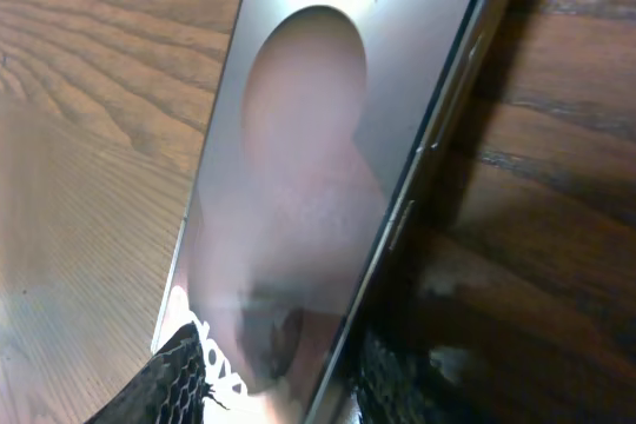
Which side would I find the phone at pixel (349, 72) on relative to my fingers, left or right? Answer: right
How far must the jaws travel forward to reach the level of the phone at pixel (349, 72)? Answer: 2 cm from the fingertips.
